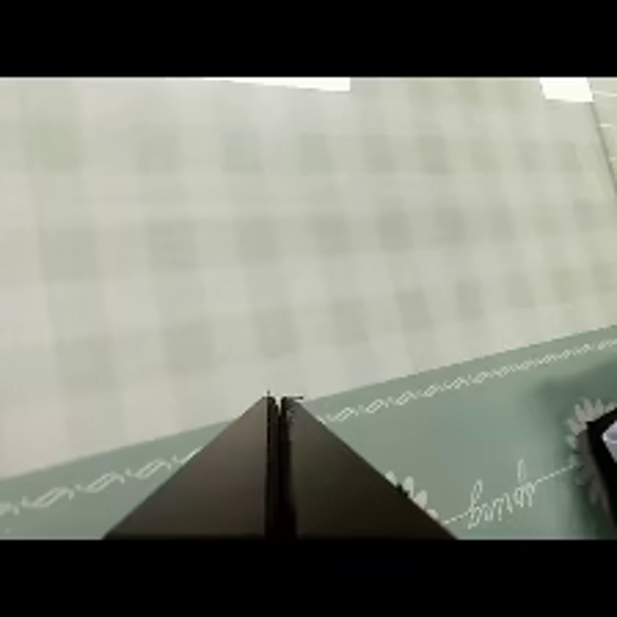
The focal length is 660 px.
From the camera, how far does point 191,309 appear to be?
496 mm

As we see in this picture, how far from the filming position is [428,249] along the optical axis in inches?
24.99

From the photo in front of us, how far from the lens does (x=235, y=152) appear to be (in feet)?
1.779

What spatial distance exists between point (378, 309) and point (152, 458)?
24.1cm

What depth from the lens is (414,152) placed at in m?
0.651

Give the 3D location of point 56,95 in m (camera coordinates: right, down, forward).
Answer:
(-0.164, -0.160, 0.470)

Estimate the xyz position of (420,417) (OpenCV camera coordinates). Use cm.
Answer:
(11.7, 8.7, 58.7)

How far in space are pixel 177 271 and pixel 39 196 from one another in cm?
10.8

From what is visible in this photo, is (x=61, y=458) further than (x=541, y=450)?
No

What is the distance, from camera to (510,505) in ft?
2.035

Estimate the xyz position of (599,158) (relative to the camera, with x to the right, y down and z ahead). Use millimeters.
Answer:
(386, -200, 820)

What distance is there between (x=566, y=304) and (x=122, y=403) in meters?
0.503

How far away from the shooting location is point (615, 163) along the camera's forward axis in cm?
83.0

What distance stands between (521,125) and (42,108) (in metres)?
0.530

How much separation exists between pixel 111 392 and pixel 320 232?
22.8cm

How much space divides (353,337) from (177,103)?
0.786 ft

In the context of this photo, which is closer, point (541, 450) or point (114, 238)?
point (114, 238)

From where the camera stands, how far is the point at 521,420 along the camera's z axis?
652 mm

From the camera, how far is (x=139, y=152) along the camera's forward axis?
49.7 cm

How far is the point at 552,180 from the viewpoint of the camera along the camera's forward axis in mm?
760

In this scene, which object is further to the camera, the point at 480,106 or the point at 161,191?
the point at 480,106
